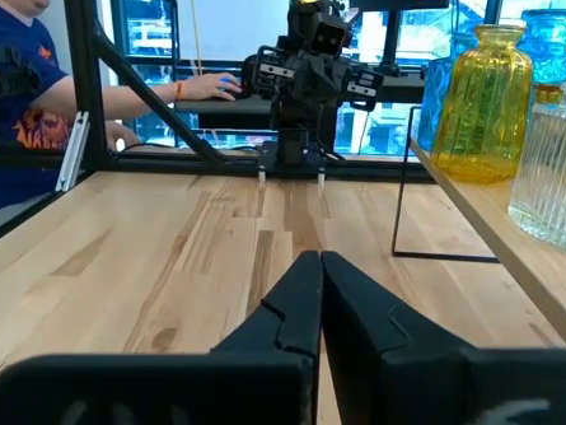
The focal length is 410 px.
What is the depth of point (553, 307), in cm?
17.2
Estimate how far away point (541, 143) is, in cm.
22.1
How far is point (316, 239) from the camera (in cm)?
53.8
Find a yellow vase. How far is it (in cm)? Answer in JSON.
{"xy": [483, 121], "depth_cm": 29.7}
